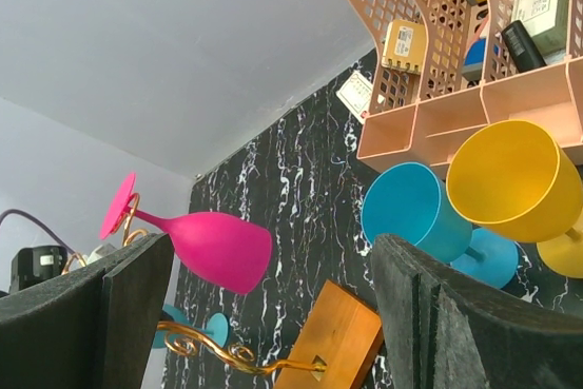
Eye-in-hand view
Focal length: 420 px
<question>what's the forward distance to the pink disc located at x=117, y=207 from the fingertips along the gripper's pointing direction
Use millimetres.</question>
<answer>166 mm</answer>
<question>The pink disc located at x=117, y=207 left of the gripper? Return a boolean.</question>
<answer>true</answer>
